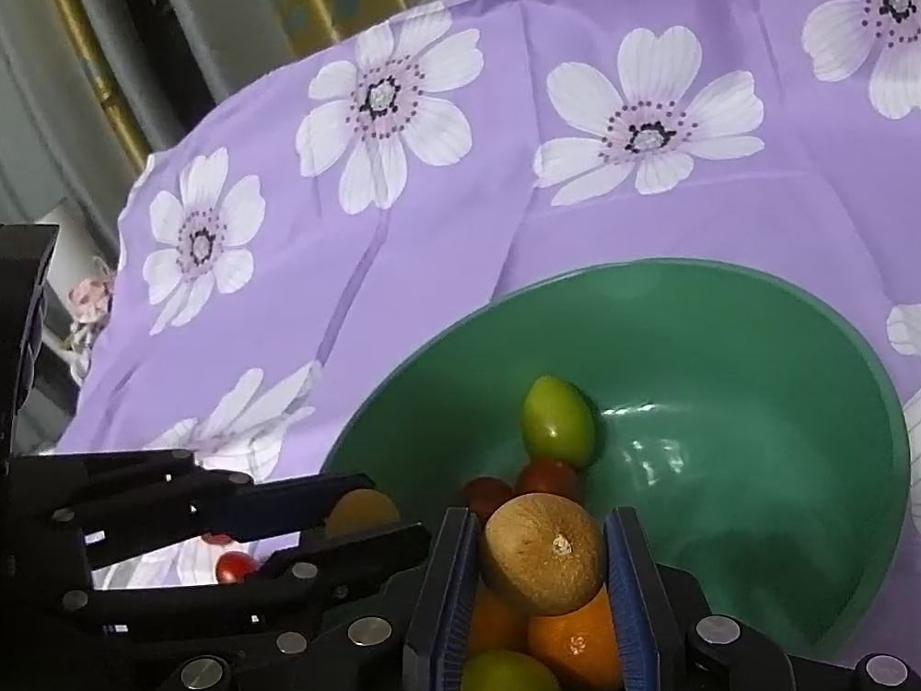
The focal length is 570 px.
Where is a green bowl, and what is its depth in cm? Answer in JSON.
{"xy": [751, 421], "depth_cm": 23.2}
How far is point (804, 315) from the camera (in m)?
0.188
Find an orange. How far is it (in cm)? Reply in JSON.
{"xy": [577, 646], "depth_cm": 16.3}
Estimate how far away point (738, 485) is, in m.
0.226
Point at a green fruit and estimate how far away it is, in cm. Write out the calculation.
Pixel: (556, 426)
Edge pixels: (522, 412), (594, 430)
Apparent span = sqrt((594 - 522)^2 + (430 - 412)^2) = 74 px
True span ≈ 3.4 cm
Distance = focal length * true span / apparent span = 570 * 3.4 / 74 = 26.2 cm
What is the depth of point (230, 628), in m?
0.107
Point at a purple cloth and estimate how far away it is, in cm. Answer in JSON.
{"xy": [884, 100], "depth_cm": 44.5}
